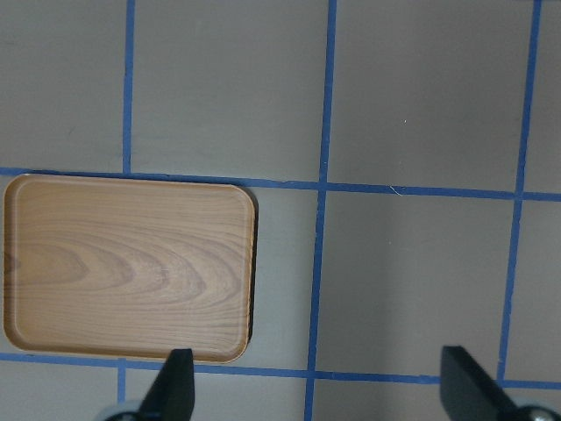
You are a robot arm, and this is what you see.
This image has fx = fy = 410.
What's the along-axis gap between the gripper tips and the brown wooden tray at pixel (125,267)? In cm, please.
34.7 centimeters.
How far left or right of the fingertips is the brown wooden tray? In cm, please.
Left 21.3 centimeters.
